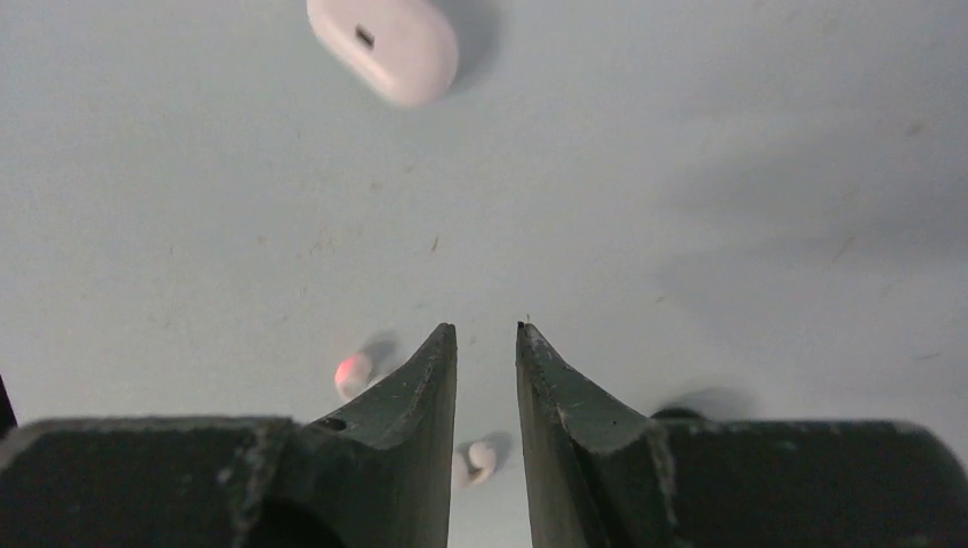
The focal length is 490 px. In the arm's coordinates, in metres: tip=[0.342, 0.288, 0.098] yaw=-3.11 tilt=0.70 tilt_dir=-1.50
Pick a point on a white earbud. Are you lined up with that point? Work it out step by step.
White earbud: at (388, 37)
Spot straight below the gripper: (492, 280)
Error right in the picture ~ -0.040 m
Error up in the picture ~ 0.101 m
Picture right, in the arm's axes = (cos(yaw), sin(yaw)) = (cos(-3.11), sin(-3.11)) = (-1.000, -0.032)
Picture up, in the arm's axes = (-sin(yaw), cos(yaw)) = (0.032, -1.000)
Move = error right * picture right + error up * picture up = -0.040 * (-1.000, -0.032) + 0.101 * (0.032, -1.000) = (0.043, -0.100) m
Target = tip + move = (0.342, 0.288) + (0.043, -0.100) = (0.385, 0.188) m
Length of the move = sqrt(0.043**2 + (-0.100)**2) = 0.109 m
Lined up (within 0.02 m)? 0.109 >= 0.02, so no
